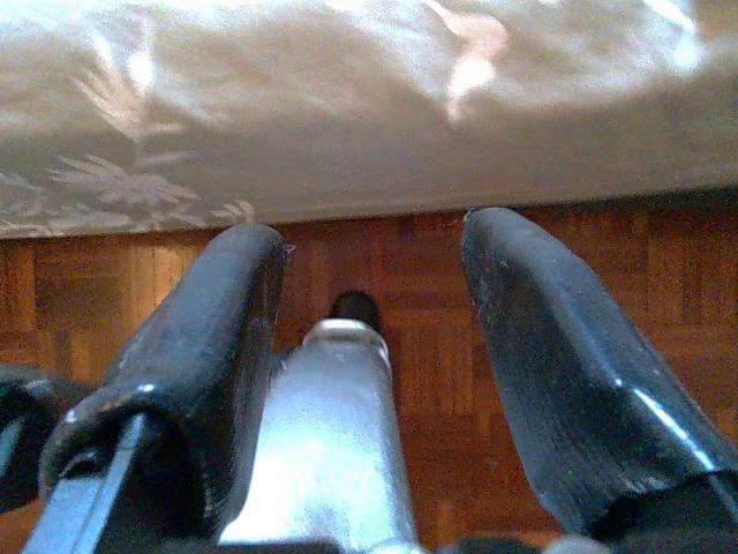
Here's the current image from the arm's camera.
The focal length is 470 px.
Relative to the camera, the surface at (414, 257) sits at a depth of 0.67 metres.
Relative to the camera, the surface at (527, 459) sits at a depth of 0.07 metres.
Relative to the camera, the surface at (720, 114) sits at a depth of 0.28 metres.
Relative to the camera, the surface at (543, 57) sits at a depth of 0.25 metres.
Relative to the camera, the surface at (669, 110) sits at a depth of 0.27 metres.
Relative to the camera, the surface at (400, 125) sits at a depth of 0.28 metres.
